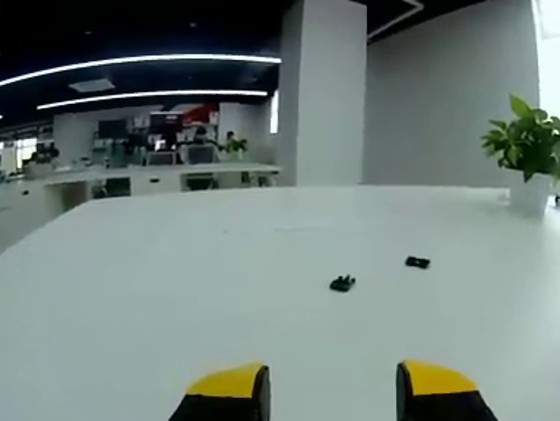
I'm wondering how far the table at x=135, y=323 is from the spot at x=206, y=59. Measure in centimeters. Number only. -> 509.6
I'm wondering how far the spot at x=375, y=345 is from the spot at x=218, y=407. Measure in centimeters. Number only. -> 16.5
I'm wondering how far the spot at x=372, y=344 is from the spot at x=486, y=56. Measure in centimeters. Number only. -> 281.0
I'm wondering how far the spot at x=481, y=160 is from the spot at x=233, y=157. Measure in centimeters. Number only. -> 374.6
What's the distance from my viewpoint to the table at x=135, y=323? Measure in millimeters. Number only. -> 234
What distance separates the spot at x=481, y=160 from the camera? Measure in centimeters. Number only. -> 218.7
